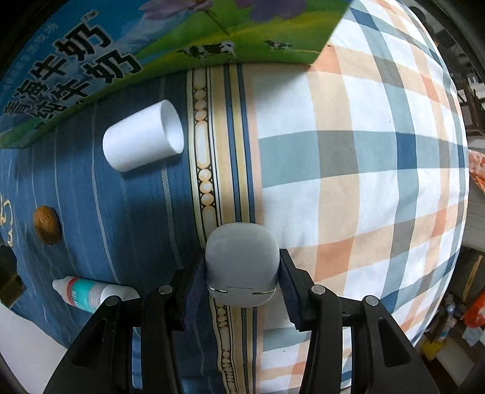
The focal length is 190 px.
1. Planning a pinch grasp: is the grey rounded case at x=241, y=267 narrower than the 2.6 centimetres finger gap? Write 1 for yes and 0 for no.
0
2. how far apart the plaid sheet at x=363, y=151 and the grey rounded case at x=241, y=267
Report lengths in centimeters.
I get 11.1 centimetres.
